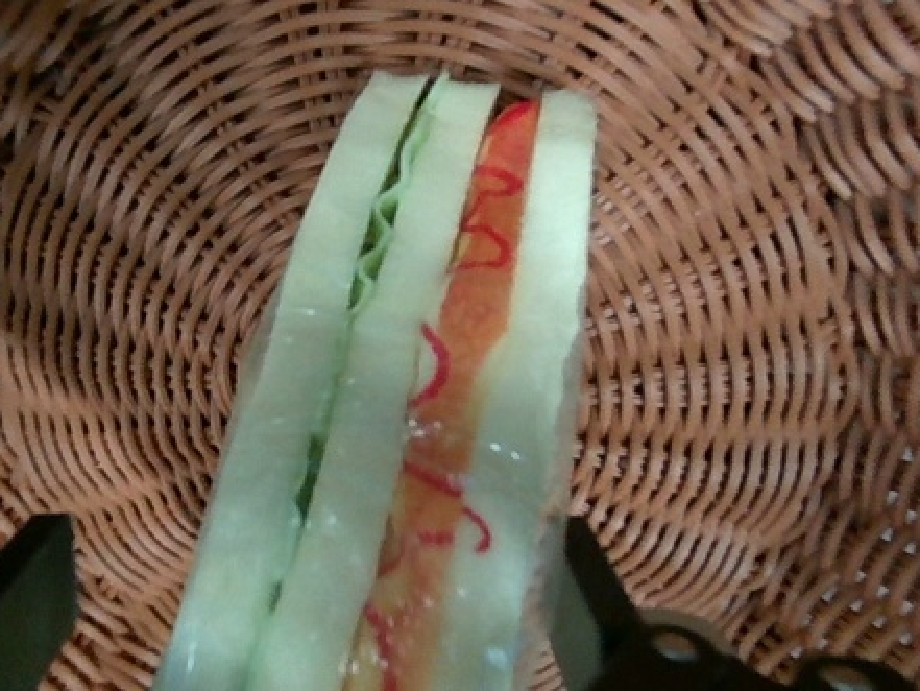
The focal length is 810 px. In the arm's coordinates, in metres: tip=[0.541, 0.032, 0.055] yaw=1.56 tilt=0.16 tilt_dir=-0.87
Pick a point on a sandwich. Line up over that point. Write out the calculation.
Sandwich: at (393, 485)
Going straight down, the gripper lands at: (347, 431)
Offset right in the picture ≈ 0.019 m
Offset up in the picture ≈ 0.029 m, ignoring height (the point only appears below the landing spot because of the viewpoint)
Picture right, in the arm's axes = (cos(yaw), sin(yaw)) = (cos(1.56), sin(1.56)) = (0.011, 1.000)
Picture up, in the arm's axes = (-sin(yaw), cos(yaw)) = (-1.000, 0.011)
Move = offset right × picture right + offset up × picture up = 0.019 × (0.011, 1.000) + 0.029 × (-1.000, 0.011) = (-0.029, 0.019) m
Target = tip + move = (0.541, 0.032) + (-0.029, 0.019) = (0.512, 0.051) m
Distance to move = √((-0.029)² + 0.019²) = 0.035 m
Lined up before moving (within 0.02 m)? 0.035 ≥ 0.02, so no
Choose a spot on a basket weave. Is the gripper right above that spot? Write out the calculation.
Basket weave: at (80, 176)
Going straight down, the gripper lands at: (347, 431)
Offset right in the picture ≈ -0.064 m
Offset up in the picture ≈ 0.064 m
Picture right, in the arm's axes = (cos(yaw), sin(yaw)) = (cos(1.56), sin(1.56)) = (0.011, 1.000)
Picture up, in the arm's axes = (-sin(yaw), cos(yaw)) = (-1.000, 0.011)
Move = offset right × picture right + offset up × picture up = -0.064 × (0.011, 1.000) + 0.064 × (-1.000, 0.011) = (-0.065, -0.063) m
Target = tip + move = (0.541, 0.032) + (-0.065, -0.063) = (0.476, -0.031) m
Distance to move = √((-0.065)² + (-0.063)²) = 0.091 m
Lined up (within 0.02 m)? 0.091 ≥ 0.02, so no
